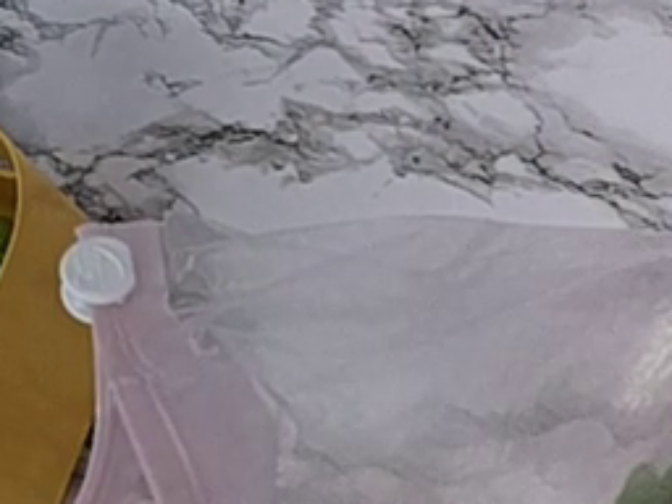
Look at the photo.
### Tell me the distance from the camera to the spot at (492, 455). Use millimeters.
349

### Does the camera see the spot at (82, 198) from a shorter distance than the spot at (539, 324)?
no

### How far away from the viewer does the spot at (279, 308) sit? Use millimeters.
395

### how far is it the spot at (484, 90) to the spot at (492, 455)
Use millimeters.
163

### In this photo, does the spot at (297, 353) lie less than 650 mm from the point the shot was taken from?
yes

### how far away is the spot at (484, 90) from the camera in this shot
Use millimeters.
408

### What's the depth to the spot at (43, 119)? Use millimeters.
487

### How long would a straight line from the spot at (297, 353) to the spot at (82, 198) be? Use millimeters.
156

